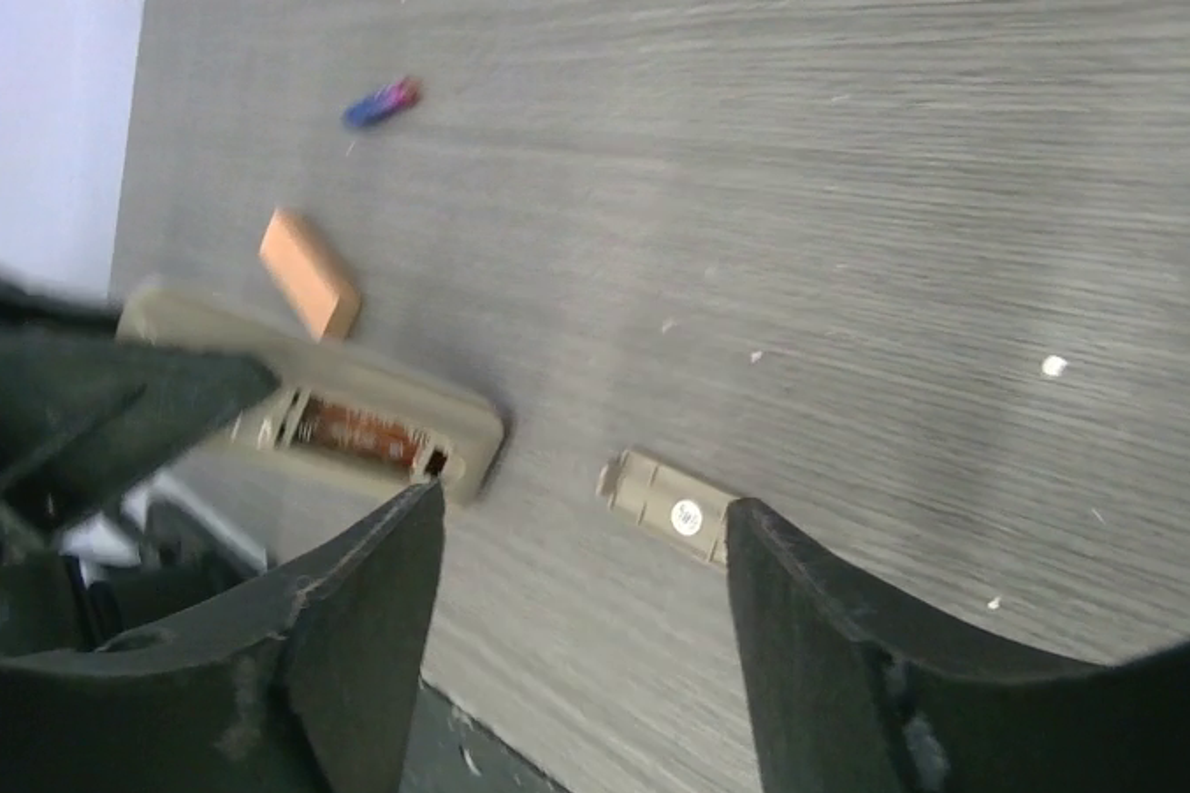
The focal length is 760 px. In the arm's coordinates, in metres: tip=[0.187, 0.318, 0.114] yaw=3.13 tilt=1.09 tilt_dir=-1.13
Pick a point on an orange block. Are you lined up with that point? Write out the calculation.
Orange block: pixel (304, 264)
Where the gripper would land if lowered vertically: (802, 492)
Gap right in the picture ≈ -0.242 m
Gap up in the picture ≈ 0.100 m
Picture right, in the arm's axes = (cos(yaw), sin(yaw)) = (cos(3.13), sin(3.13)) = (-1.000, 0.012)
Picture up, in the arm's axes = (-sin(yaw), cos(yaw)) = (-0.012, -1.000)
Move = gap right × picture right + gap up × picture up = -0.242 × (-1.000, 0.012) + 0.100 × (-0.012, -1.000) = (0.241, -0.103) m
Target = tip + move = (0.187, 0.318) + (0.241, -0.103) = (0.428, 0.215) m
Length of the move = √(0.241² + (-0.103)²) = 0.262 m
Lined up (within 0.02 m)? 0.262 ≥ 0.02, so no
